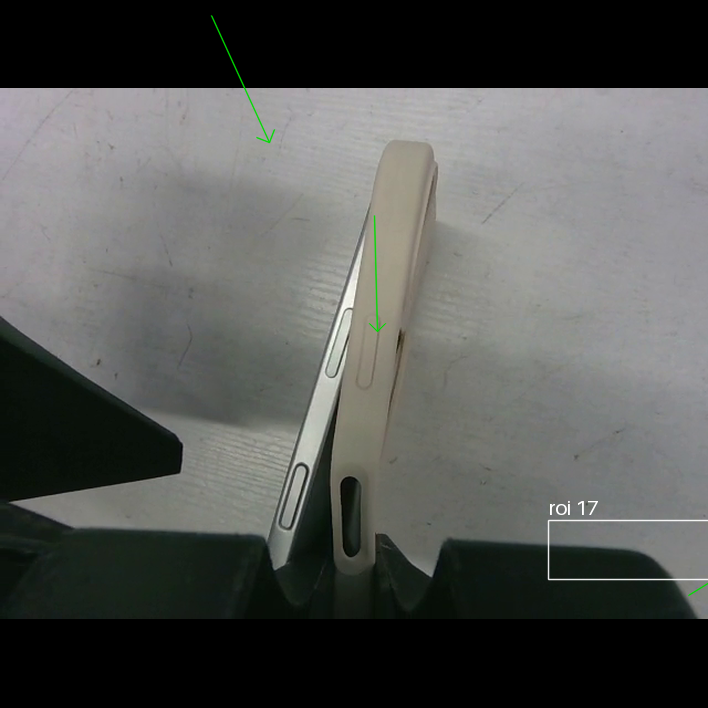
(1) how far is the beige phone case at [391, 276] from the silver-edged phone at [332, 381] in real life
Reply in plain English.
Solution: Best guess: 31 mm.
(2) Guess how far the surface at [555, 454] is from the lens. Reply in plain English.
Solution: Maybe 164 mm.
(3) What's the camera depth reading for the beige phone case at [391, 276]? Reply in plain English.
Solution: Roughly 91 mm from the viewpoint.
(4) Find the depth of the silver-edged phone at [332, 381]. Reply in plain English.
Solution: I'd estimate 107 mm.
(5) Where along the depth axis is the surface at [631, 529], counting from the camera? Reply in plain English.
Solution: Around 164 mm.
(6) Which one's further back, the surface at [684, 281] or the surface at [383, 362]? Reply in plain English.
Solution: The surface at [684, 281] sits farther back.
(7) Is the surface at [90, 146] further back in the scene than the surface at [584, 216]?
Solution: Yes.
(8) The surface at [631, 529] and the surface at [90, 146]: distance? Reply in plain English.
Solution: ~261 mm
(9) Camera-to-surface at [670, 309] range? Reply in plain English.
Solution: I'd say 150 mm.
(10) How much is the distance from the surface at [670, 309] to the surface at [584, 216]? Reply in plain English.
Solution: Approximately 44 mm.
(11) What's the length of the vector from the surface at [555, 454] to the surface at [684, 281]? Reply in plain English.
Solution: Straight line: 75 mm.
